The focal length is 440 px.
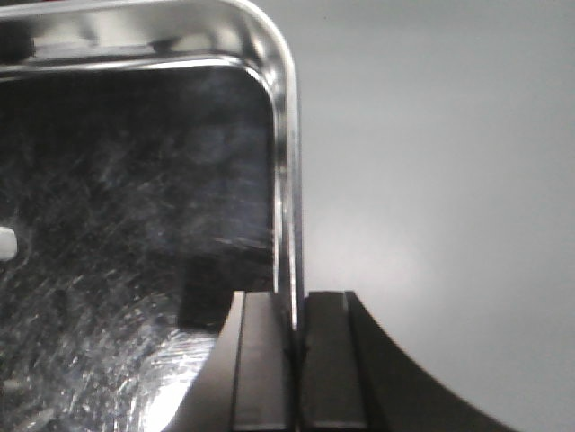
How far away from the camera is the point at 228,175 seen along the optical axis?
0.516ft

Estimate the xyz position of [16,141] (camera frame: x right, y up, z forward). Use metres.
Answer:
(-0.102, 0.023, 0.168)

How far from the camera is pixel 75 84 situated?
16.9cm

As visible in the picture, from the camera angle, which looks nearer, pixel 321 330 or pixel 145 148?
pixel 321 330

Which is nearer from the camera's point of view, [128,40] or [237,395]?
[237,395]

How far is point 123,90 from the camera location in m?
0.167

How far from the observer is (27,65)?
17.0cm

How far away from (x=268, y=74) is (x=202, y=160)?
0.040 m

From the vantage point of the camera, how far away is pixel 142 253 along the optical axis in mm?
155

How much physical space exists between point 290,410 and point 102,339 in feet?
0.318

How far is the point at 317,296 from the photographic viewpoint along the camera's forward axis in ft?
0.365

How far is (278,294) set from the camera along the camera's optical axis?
115 mm

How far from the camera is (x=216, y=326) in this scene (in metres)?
0.152

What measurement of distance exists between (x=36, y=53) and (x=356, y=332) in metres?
0.155

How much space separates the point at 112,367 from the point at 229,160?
81 mm

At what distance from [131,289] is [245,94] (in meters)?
0.079

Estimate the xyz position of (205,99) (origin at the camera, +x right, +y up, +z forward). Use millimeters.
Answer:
(-30, 37, 161)

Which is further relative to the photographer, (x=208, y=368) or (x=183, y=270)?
(x=183, y=270)

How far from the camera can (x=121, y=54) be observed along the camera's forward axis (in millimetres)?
166

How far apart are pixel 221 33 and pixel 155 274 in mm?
86

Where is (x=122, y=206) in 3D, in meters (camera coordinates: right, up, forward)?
(-0.059, -0.002, 0.159)
